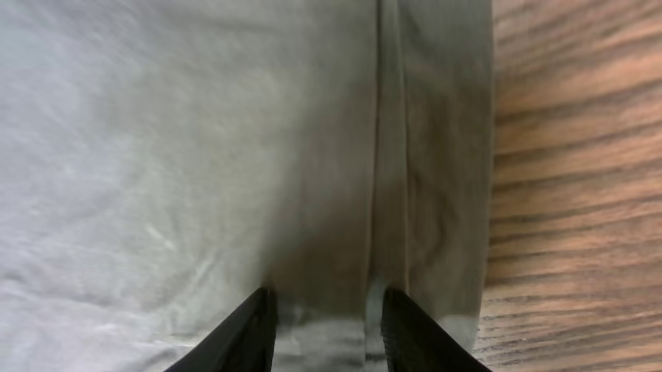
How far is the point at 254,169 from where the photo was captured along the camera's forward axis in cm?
9.9

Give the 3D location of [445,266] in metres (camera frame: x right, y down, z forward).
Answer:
(0.035, 0.024, 0.099)

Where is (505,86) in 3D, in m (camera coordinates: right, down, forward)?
(0.044, -0.024, 0.083)

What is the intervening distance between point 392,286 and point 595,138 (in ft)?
0.22

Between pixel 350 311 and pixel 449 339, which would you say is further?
pixel 350 311

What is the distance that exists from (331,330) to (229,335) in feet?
0.17

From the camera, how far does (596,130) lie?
0.267 ft

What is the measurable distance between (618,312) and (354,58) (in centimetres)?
10.1

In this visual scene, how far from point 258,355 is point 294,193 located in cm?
4.4

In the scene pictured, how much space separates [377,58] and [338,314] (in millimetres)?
77

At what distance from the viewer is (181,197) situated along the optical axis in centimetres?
10.5

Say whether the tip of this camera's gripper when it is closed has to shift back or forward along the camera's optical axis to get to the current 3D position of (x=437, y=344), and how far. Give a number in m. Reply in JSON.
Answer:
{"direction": "back", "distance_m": 0.033}

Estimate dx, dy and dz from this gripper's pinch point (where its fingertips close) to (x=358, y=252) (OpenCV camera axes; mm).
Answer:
(9, -14, 6)

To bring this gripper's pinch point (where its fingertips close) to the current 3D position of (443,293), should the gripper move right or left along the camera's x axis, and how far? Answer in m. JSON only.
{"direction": "right", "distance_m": 0.035}

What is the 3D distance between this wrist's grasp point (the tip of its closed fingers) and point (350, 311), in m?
0.01

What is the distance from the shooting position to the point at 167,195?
0.349ft

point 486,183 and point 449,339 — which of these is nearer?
point 449,339

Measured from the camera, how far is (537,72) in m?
0.08

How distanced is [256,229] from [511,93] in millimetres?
80

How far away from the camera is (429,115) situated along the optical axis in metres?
0.09

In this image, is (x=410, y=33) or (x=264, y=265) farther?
(x=264, y=265)

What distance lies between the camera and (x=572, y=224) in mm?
89

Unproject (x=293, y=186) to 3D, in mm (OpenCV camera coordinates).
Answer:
(-10, 1, 99)

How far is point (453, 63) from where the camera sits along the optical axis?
0.278 feet

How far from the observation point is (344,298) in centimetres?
10.5
